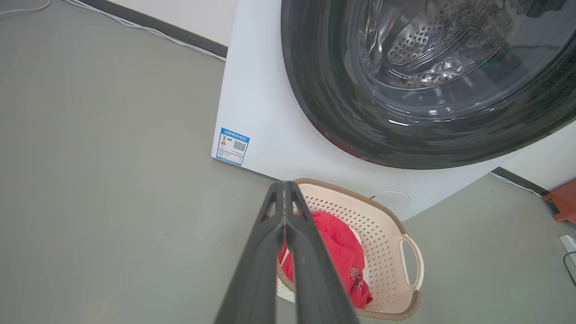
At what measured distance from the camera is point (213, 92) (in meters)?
0.753

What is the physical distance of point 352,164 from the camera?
0.532 meters

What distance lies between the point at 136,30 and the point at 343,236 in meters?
0.992

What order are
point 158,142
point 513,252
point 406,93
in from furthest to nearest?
point 513,252 → point 158,142 → point 406,93

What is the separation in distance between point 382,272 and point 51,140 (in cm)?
78.8

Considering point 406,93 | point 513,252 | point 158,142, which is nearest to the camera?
point 406,93

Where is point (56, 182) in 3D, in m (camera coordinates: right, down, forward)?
(-0.460, 0.021, 0.423)

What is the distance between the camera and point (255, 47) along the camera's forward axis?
368 millimetres

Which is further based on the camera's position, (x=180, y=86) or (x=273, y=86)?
(x=180, y=86)

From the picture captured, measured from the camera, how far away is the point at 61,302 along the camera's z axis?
0.330 meters

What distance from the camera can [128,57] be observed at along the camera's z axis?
2.276ft

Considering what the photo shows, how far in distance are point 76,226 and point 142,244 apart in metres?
0.122

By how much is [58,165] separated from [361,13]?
63.7 cm

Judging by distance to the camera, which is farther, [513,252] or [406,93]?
[513,252]

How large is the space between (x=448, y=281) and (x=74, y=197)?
3.207 ft

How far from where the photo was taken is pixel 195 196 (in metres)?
0.515

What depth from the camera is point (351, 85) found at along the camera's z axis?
0.390 m

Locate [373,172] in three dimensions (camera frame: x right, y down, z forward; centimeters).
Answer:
(21.0, 0.1, 53.5)

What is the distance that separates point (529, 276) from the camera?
0.819 meters

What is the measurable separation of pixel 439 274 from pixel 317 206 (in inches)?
18.43

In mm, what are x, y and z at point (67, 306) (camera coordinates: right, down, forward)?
(-345, 212, 329)

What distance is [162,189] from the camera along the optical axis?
1.625ft
